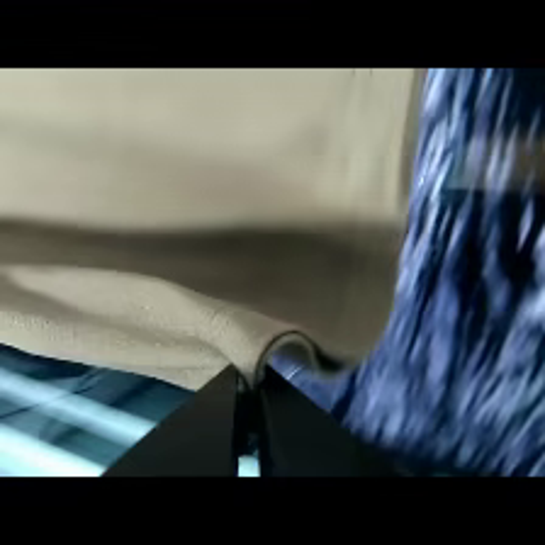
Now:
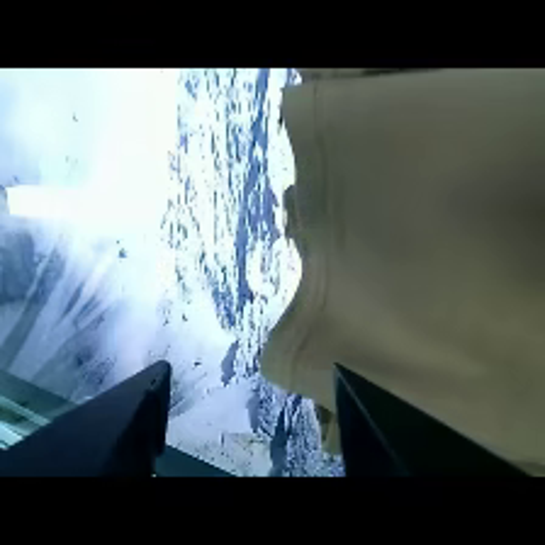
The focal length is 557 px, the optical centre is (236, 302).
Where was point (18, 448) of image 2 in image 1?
on the gripper
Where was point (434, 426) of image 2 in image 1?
on the gripper
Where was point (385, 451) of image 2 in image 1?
on the gripper
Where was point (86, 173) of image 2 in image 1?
out of view
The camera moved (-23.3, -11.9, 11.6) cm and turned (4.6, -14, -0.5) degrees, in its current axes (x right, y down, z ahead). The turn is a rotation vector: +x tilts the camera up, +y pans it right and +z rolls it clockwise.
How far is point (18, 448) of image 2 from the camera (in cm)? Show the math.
Same point in image 1: it moves with the camera, so can't triangulate
Estimated depth: about 12.5 cm
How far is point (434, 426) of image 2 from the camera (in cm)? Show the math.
Same point in image 1: it moves with the camera, so can't triangulate
Estimated depth: about 15.5 cm
